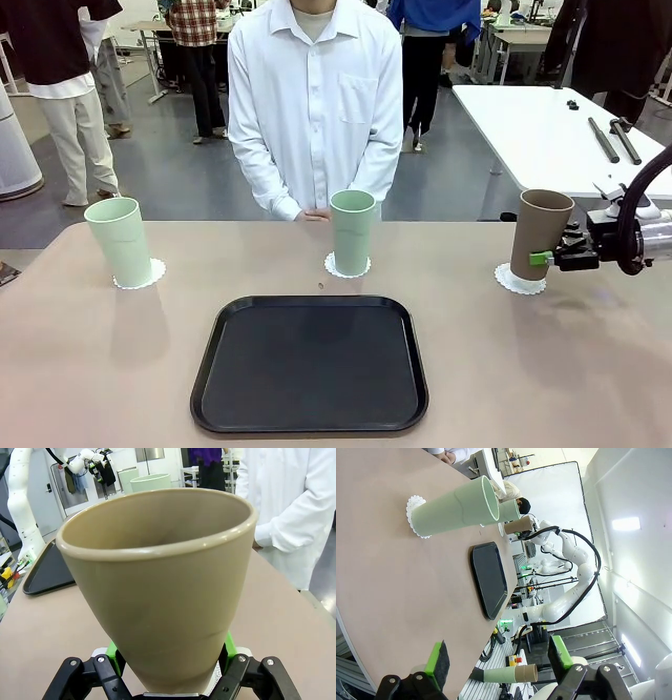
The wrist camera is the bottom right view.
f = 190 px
* **the surface at [618, 602]–the green cup @ [454, 507] distance:** 14.6 feet
* **the green cup @ [454, 507] camera depth:** 1.0 feet
* **the surface at [618, 602] depth (from camera):** 12.2 feet
* **the surface at [564, 479] camera range:** 10.5 feet
* **range the surface at [401, 612] to the surface at [624, 506]:** 12.0 feet
* **distance from camera to the surface at [413, 475]:** 1.2 feet
* **line length the surface at [564, 479] to the surface at [646, 556]:** 6.8 feet
